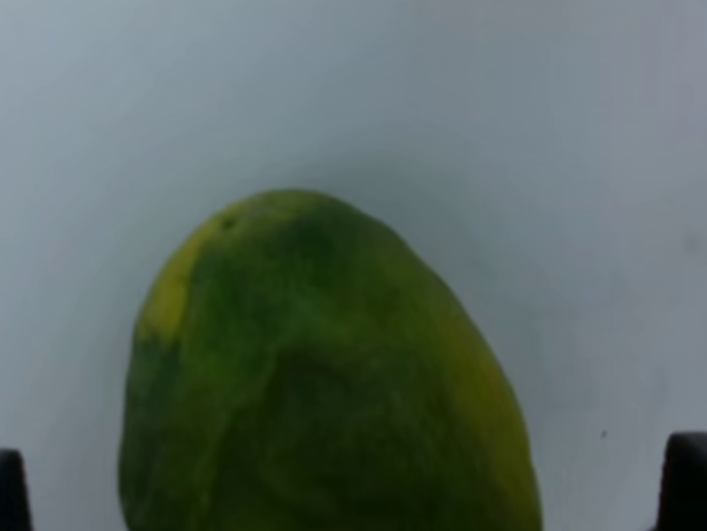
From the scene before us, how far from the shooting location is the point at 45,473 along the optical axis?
156mm

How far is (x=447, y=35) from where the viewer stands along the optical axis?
139 mm

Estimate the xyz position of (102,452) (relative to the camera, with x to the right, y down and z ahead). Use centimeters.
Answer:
(-4.7, 3.5, 15.6)

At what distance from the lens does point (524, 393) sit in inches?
6.67

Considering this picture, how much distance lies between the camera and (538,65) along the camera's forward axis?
14.4 centimetres

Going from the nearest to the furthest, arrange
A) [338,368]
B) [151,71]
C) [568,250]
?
[338,368] → [151,71] → [568,250]

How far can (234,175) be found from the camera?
14.1 cm

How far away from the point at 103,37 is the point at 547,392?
10.6 centimetres

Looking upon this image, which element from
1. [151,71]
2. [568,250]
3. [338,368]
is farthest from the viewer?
[568,250]

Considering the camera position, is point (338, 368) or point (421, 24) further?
point (421, 24)

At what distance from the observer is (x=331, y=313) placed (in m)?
0.107

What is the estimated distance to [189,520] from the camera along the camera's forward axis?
0.105 meters

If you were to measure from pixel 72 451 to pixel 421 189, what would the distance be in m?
0.080

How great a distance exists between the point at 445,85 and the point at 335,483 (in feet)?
0.232

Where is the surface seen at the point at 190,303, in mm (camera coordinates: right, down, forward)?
(-22, 5, 112)

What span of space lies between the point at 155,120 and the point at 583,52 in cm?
7.1

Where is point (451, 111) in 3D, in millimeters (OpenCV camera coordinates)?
(16, -26, 144)

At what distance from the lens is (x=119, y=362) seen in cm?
15.0

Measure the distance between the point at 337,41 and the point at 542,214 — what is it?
0.161ft

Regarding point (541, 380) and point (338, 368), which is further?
point (541, 380)

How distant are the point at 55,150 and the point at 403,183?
0.058m

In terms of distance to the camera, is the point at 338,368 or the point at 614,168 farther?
the point at 614,168

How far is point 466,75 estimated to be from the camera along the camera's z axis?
5.60 inches
